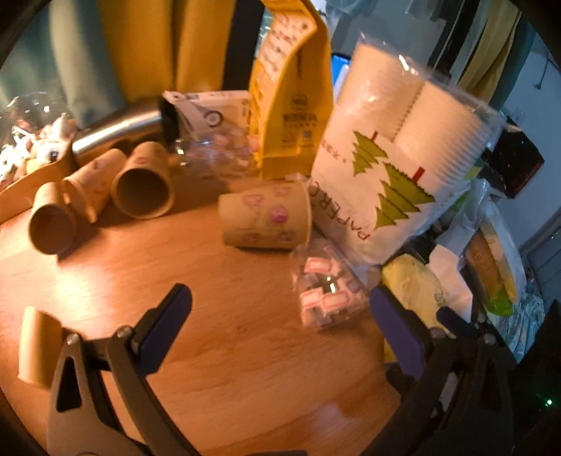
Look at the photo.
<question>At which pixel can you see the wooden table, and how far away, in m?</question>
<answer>245,368, 0.166 m</answer>
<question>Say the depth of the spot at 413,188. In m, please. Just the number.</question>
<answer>0.149</answer>
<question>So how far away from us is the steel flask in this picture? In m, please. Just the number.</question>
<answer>0.214</answer>
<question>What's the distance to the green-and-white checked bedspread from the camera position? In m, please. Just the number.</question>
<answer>no green-and-white checked bedspread in this image</answer>
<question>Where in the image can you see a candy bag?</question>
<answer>325,294</answer>
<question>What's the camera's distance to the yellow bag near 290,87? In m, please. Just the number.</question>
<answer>0.205</answer>
